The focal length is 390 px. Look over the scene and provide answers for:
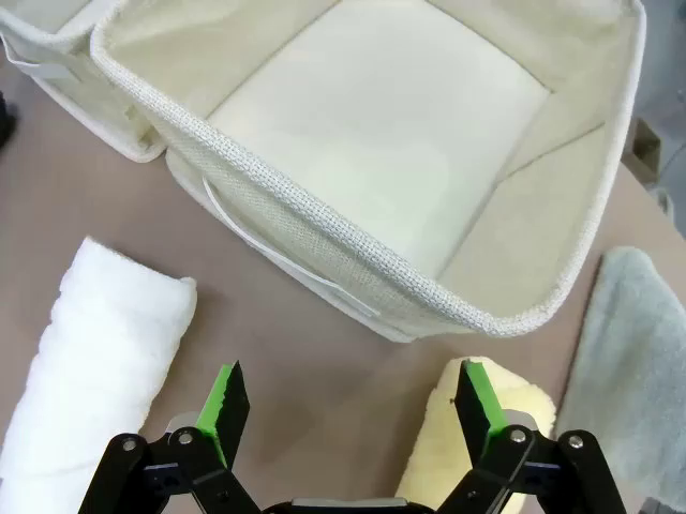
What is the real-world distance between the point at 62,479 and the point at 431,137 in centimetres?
33.3

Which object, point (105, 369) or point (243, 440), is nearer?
point (105, 369)

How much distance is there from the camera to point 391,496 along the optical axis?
0.24 metres

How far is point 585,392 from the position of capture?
9.61 inches

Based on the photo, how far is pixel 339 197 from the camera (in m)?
0.26

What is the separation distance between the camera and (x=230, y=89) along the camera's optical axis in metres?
0.26

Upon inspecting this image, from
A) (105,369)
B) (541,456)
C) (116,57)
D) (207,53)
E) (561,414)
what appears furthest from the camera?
(561,414)

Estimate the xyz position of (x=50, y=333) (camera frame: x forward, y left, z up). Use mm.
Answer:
(166, 158, -37)

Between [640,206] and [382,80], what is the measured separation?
28.4 centimetres

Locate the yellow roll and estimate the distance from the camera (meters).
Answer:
(429, 450), 0.202 meters

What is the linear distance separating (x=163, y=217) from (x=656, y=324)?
0.35 m

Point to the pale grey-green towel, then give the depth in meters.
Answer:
[632,353], 0.214 meters

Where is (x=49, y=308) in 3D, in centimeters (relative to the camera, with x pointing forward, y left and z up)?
(22.5, 21.4, -3.2)

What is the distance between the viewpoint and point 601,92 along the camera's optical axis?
7.01 inches

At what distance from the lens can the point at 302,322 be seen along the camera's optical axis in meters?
0.25

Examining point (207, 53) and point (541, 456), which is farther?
point (207, 53)

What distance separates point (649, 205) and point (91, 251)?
47.1 cm

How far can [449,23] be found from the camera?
0.991ft

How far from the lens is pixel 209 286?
245 millimetres
